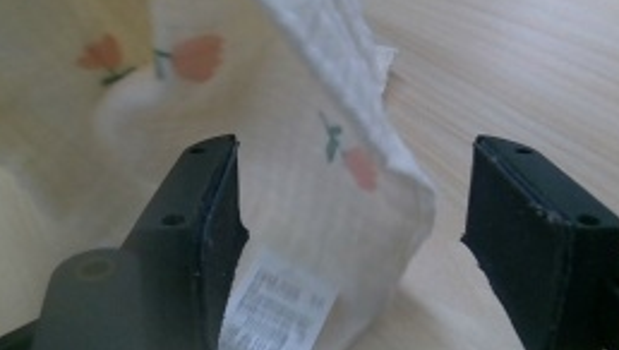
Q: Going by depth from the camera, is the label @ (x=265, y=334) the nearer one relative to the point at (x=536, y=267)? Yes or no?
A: no
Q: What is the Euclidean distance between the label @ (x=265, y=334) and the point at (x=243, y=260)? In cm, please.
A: approximately 3.0 cm
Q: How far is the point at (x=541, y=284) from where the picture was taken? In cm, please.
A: approximately 7.8 cm
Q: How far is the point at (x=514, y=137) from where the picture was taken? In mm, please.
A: approximately 205 mm
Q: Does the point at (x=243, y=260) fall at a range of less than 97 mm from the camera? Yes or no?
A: no
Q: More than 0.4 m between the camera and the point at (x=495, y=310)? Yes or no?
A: no
